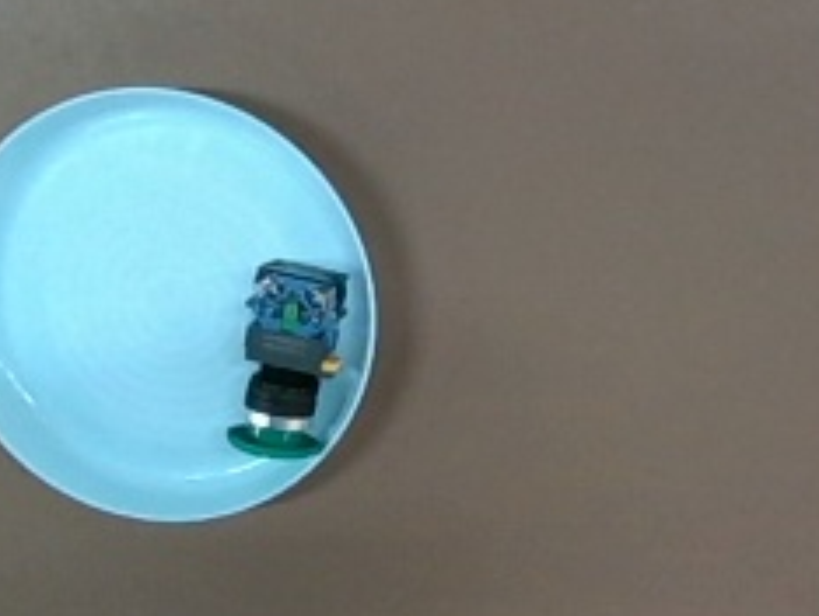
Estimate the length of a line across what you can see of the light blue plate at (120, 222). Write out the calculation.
Physical size ≈ 18.3 cm
Edge pixels: (157, 89), (157, 519)
Apparent size = 519 - 89 = 430 px
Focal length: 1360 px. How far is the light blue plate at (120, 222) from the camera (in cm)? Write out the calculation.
Depth = focal length × physical size / apparent size = 1360 × 18.3 / 430 = 57.9 cm
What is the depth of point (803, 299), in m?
0.568
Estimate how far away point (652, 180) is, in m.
0.562
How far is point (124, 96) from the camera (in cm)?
54.8
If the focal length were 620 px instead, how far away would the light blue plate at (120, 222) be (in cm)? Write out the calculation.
Depth = focal length × physical size / apparent size = 620 × 18.3 / 430 = 26.4 cm
